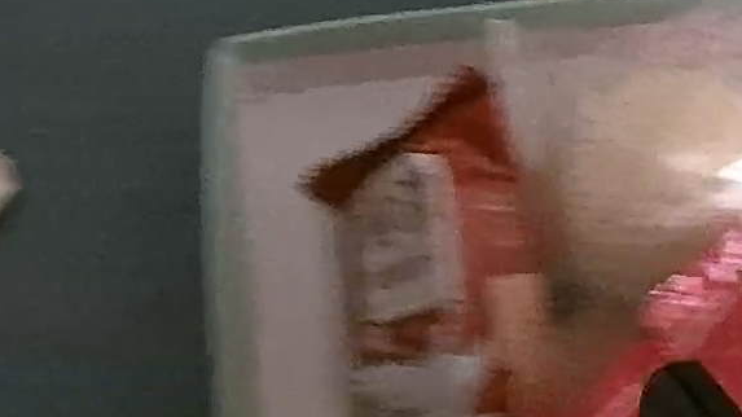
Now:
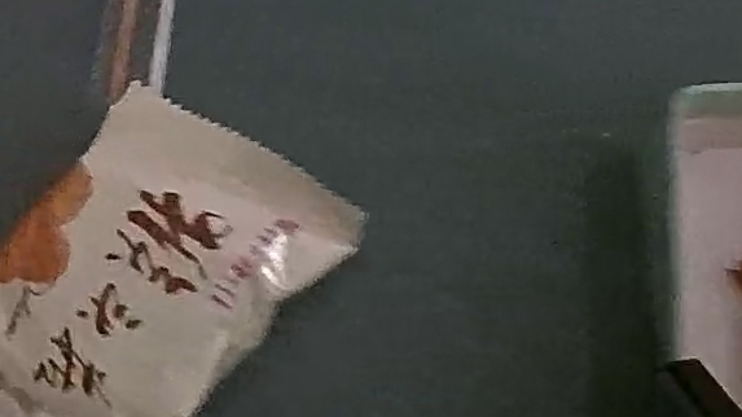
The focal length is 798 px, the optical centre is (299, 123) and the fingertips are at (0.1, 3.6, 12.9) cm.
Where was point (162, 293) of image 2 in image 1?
out of view
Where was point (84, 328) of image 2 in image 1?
out of view
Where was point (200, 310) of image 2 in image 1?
out of view
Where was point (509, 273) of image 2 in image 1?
[149, 198]
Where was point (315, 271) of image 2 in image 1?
out of view
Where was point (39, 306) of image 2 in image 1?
out of view
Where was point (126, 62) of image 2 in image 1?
out of view
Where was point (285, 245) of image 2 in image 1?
out of view
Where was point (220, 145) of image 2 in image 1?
out of view
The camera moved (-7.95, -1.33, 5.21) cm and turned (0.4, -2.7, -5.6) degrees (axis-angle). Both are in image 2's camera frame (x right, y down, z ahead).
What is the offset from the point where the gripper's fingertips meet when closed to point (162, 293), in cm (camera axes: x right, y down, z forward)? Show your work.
Match in image 1: out of view, so can't triangulate
Depth ≈ 15.0 cm
Right of the camera = (x − centre x) × depth / focal length = (162 − 299) × 15.0 / 798 = -2.6 cm
Down from the camera = (y − centre y) × depth / focal length = (293 − 123) × 15.0 / 798 = 3.2 cm
Offset = (right, down, depth) − fingertips = (-2.6, 3.2, 15.0) − (0.1, 3.6, 12.9) = (-2.7, -0.4, 2.1) cm
Would closing now pinch that exact spot? no
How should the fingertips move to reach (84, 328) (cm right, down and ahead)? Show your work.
Match in image 1: out of view, so can't triangulate
Depth ≈ 15.0 cm
Right of the camera ≈ -4.2 cm
Down from the camera ≈ 4.0 cm
Offset = (right, down, depth) − fingertips = (-4.2, 4.0, 15.0) − (0.1, 3.6, 12.9) = (-4.3, 0.4, 2.1) cm
Would closing now pinch that exact spot? no
